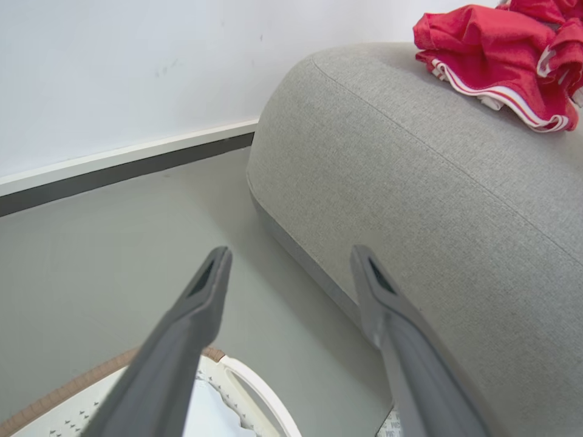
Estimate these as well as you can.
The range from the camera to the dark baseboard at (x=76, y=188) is 0.518 m.
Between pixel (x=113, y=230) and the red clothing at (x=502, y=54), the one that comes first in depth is the red clothing at (x=502, y=54).
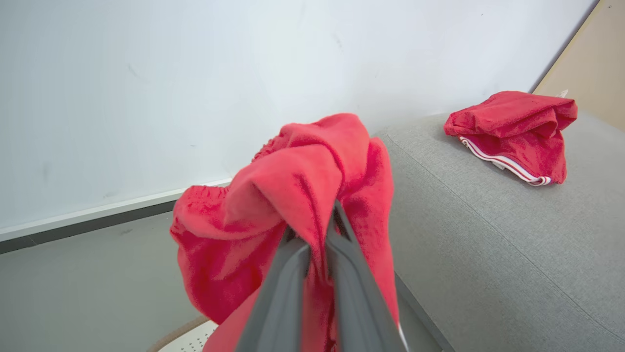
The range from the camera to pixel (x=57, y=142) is 0.427 m.
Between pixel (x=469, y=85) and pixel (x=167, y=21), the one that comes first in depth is pixel (x=167, y=21).
